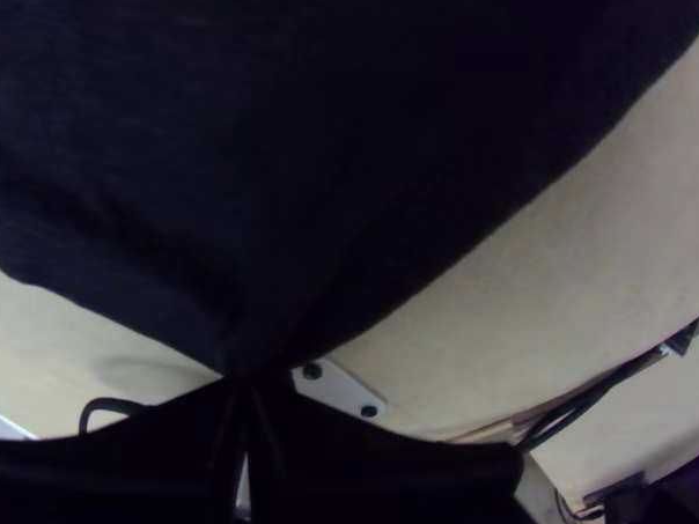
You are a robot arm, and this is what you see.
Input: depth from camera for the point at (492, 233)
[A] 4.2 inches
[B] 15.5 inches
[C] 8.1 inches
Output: [A] 4.2 inches
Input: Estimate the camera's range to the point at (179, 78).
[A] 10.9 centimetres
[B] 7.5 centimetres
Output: [B] 7.5 centimetres
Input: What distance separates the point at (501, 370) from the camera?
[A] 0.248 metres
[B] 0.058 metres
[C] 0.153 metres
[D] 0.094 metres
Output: [C] 0.153 metres
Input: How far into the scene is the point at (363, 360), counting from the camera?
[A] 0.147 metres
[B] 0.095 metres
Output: [A] 0.147 metres
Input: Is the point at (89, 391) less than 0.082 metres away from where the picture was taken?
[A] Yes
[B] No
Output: [B] No
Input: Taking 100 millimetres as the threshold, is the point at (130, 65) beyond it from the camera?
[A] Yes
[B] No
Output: [B] No
